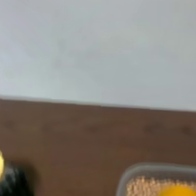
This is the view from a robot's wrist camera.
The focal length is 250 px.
The point at (51, 50) has a depth from the camera of 0.626 metres.
The Euclidean distance from the point at (108, 61) to the point at (48, 1) measures 0.181 metres.
Of the point at (61, 124) and the point at (109, 168), the camera is closer to the point at (109, 168).
The picture puts the point at (28, 104) at a depth of 0.695 metres.
The camera sees the point at (48, 1) at a depth of 0.570 metres.
The camera sees the point at (126, 118) at a depth of 0.618 metres.
The camera's distance to the point at (108, 61) comes out to 0.607 metres.
The estimated distance from the point at (126, 118) to the point at (28, 104) is 0.260 metres.
